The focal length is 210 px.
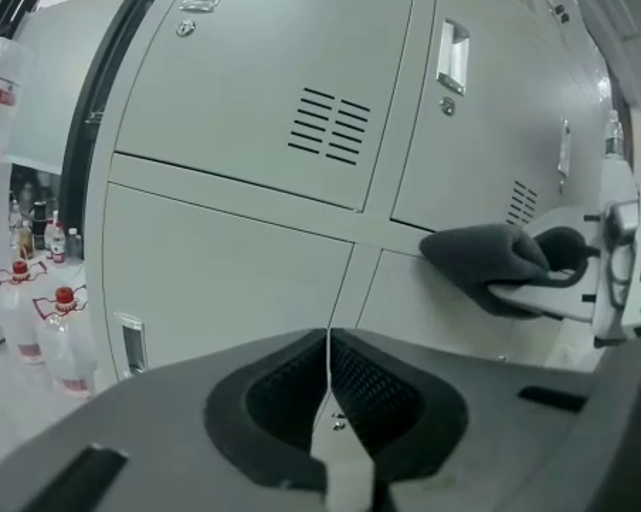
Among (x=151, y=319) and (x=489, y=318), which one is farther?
(x=489, y=318)

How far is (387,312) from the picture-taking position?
0.235m

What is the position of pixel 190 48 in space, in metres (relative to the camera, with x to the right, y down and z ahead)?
(-0.127, -0.191, 0.127)

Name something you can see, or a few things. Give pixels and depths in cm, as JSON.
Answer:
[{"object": "cloth", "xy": [485, 257], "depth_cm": 13.5}]

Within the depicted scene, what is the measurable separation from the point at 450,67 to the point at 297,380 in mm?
314

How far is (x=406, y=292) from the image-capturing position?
0.759 ft

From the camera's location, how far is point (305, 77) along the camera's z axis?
0.501 feet

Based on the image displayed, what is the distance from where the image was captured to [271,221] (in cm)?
18.8

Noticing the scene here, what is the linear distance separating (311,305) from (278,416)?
0.145 metres

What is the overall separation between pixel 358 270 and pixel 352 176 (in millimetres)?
92

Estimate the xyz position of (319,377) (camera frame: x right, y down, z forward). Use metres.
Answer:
(0.000, 0.063, 0.105)

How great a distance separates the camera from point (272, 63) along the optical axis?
0.144 metres

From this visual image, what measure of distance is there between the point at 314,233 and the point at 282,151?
0.263 ft

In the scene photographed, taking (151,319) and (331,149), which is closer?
(331,149)

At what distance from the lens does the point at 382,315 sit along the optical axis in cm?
23.5

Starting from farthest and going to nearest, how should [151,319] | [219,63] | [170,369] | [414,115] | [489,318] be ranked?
[489,318], [151,319], [414,115], [219,63], [170,369]

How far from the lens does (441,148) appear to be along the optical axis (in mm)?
189

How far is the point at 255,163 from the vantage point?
6.75 inches
